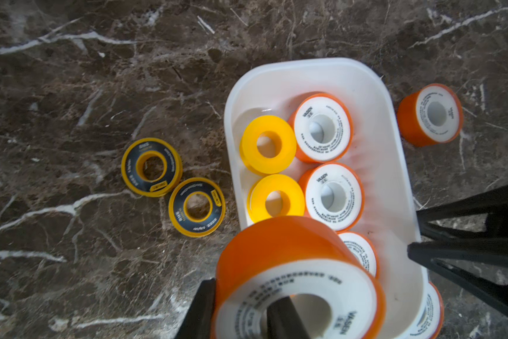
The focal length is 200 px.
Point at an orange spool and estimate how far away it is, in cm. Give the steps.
Pixel: (284, 245)
Endpoints: (216, 284), (380, 284)
Size in the image = 380 - 216 = 164 px
Real size ≈ 6.8 cm
Depth = focal length * real size / size in the image = 200 * 6.8 / 164 = 8.3 cm
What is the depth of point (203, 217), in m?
0.203
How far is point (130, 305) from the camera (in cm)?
20.1
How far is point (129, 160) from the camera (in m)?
0.194
